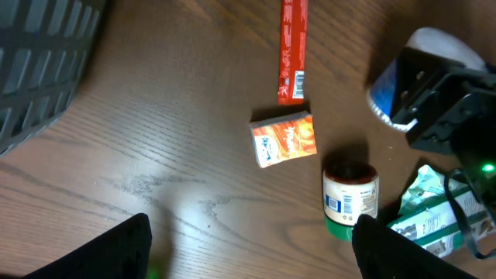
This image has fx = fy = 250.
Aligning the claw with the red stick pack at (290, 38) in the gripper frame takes 1.8in to the right and 2.0in up.
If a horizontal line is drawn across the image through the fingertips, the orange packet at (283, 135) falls above it.
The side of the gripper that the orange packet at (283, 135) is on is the right.
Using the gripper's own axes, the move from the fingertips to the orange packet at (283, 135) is 1.5in to the right, 2.1in down and 7.7in forward.
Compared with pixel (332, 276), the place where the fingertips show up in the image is higher.
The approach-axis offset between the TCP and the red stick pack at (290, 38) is 9.3in.
